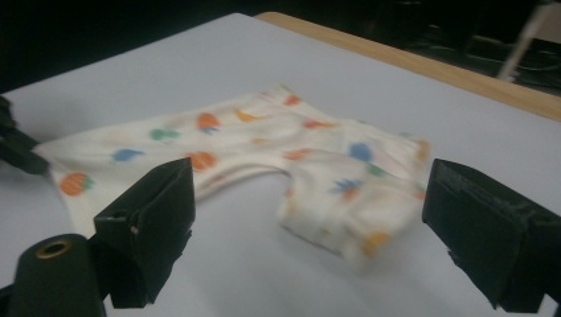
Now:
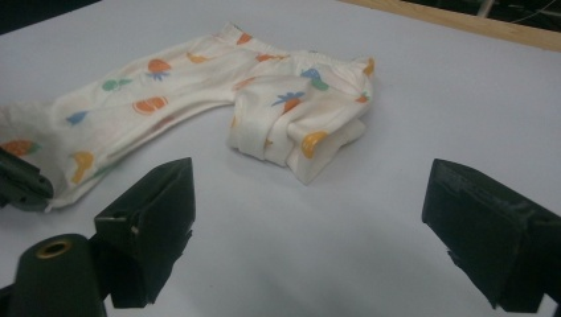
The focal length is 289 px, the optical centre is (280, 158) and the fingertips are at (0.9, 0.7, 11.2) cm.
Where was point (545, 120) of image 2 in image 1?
out of view
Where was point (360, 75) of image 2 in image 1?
[412, 156]
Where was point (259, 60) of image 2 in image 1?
[309, 126]
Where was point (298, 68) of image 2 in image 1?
[348, 139]
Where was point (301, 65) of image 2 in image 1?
[350, 136]
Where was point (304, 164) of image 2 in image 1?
[360, 259]
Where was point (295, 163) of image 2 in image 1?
[351, 255]
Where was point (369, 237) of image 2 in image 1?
out of view
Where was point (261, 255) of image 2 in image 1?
out of view
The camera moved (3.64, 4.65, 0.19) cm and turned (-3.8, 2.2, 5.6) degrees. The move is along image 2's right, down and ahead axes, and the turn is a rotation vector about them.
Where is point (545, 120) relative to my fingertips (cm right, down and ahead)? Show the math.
Same point in image 1: out of view, so can't triangulate
Estimated depth ≈ 23.5 cm
Right of the camera ≈ 21.9 cm
Down from the camera ≈ -3.1 cm
From the fingertips = (right, down, depth) − fingertips = (21.9, -3.1, 23.5) − (0.9, 0.7, 11.2) = (21.0, -3.8, 12.3) cm
Would closing now pinch that exact spot? no
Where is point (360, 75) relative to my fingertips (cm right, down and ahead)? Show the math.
Same point in image 1: (412, 156)
Lens distortion: small
Without the rotation = (412, 156) rotated by (3.8, -2.2, -5.6) degrees = (398, 125)
Shift in y = 125 − 75 = 50 px
Pixels from centre = 125 − 158 = -33 px
Depth = (focal length × move down − pixels from centre × move ahead) / shift = (289 × 4.65 − (-33) × 0.19) / 50 = (1343.85 − (-6.27)) / 50 = 1350.12 / 50 = 27.0 cm
Right of the camera = (x − centre x) × depth / focal length = (360 − 280) × 27.0 / 289 = 7.5 cm
Down from the camera = (y − centre y) × depth / focal length = (75 − 158) × 27.0 / 289 = -7.8 cm
From the fingertips = (right, down, depth) − fingertips = (7.5, -7.8, 27.0) − (0.9, 0.7, 11.2) = (6.6, -8.5, 15.8) cm
Would closing now pinch that exact spot? no
